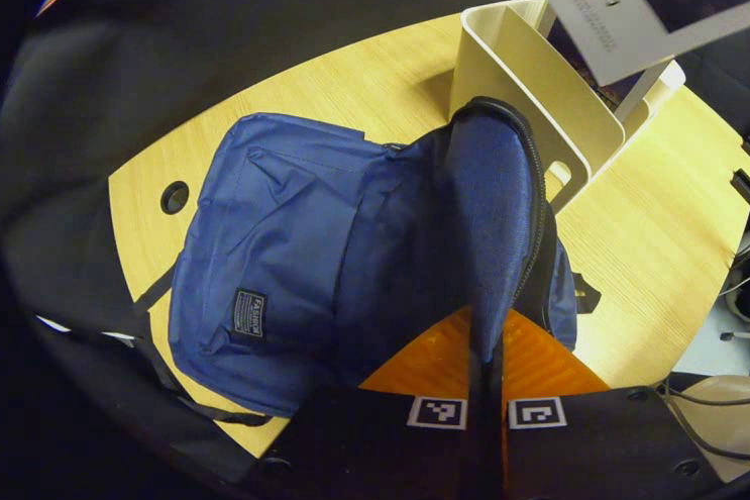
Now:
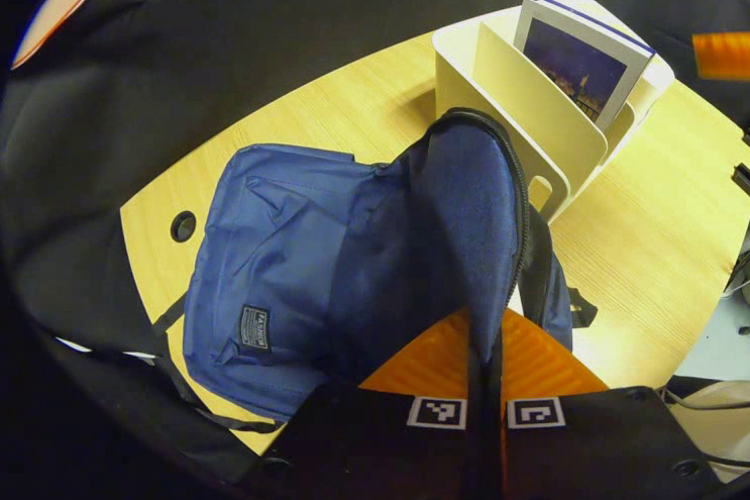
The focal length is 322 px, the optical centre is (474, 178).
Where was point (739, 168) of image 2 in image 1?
[738, 173]
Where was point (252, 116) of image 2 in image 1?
[258, 84]
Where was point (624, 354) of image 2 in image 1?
[626, 345]
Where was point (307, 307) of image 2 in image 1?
[308, 293]
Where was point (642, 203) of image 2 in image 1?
[647, 199]
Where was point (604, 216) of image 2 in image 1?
[611, 208]
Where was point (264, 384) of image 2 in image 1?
[257, 375]
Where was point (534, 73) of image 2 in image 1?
[557, 60]
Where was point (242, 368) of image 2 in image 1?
[233, 358]
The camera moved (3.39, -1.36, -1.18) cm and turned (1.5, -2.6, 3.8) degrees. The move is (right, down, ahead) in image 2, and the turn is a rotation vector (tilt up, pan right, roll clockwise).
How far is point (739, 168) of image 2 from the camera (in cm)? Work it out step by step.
Same point in image 1: (738, 173)
Lens distortion: too large to triangulate
Estimated depth ≈ 51.2 cm
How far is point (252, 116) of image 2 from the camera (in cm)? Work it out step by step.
Same point in image 1: (258, 84)
Lens distortion: too large to triangulate
Estimated depth ≈ 45.8 cm
